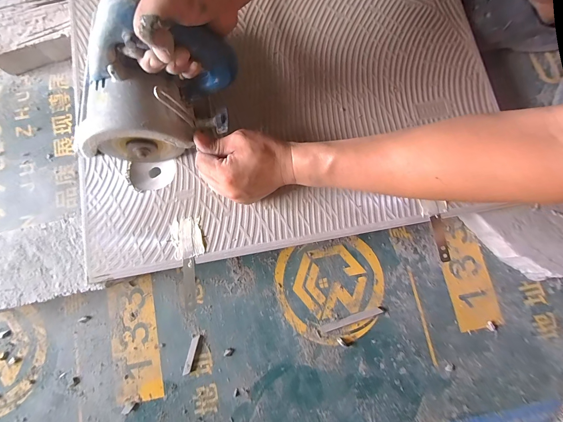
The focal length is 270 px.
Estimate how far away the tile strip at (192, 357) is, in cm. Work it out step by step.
Endpoints: (199, 333), (187, 375)
True size ≈ 6.2 cm
Size in the image = √((199 − 187)² + (375 − 333)²) = 44 px
Depth = focal length × true size ÷ size in the image = 270 × 6.2 ÷ 44 = 38.0 cm
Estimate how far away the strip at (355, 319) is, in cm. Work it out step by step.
Endpoints: (317, 332), (385, 308)
True size ≈ 10.3 cm
Size in the image = √((385 − 317)² + (332 − 308)²) = 72 px
Depth = focal length × true size ÷ size in the image = 270 × 10.3 ÷ 72 = 38.6 cm
